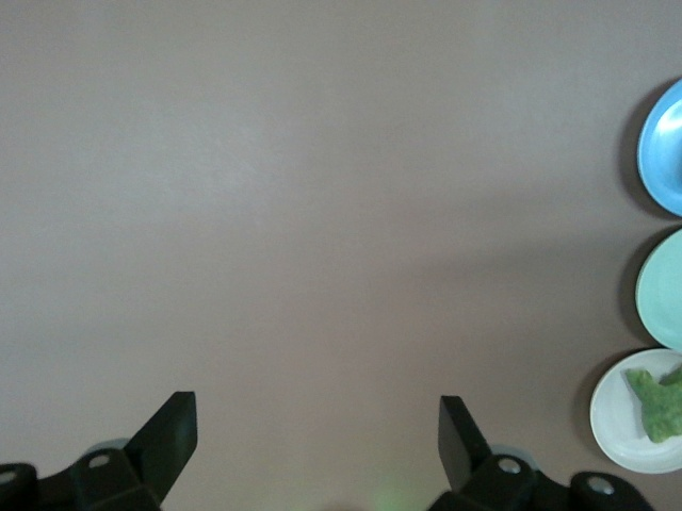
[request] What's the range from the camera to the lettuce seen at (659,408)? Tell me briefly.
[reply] Estimated at 60.5 centimeters.
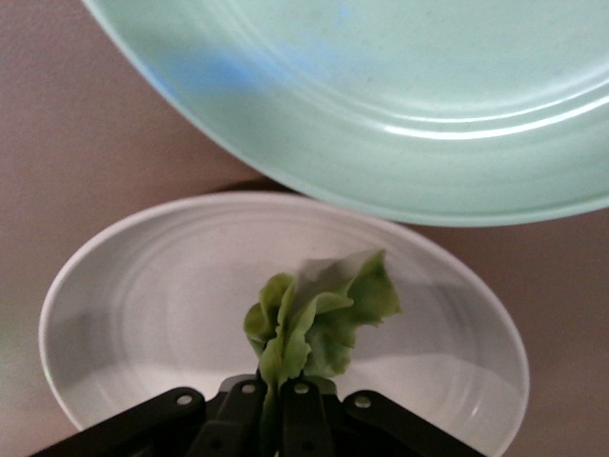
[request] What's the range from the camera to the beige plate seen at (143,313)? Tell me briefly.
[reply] Estimated at 15.6 centimeters.
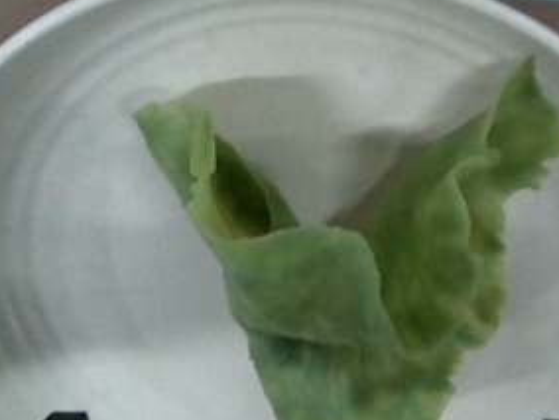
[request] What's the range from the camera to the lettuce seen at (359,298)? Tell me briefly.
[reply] Estimated at 14.7 centimeters.
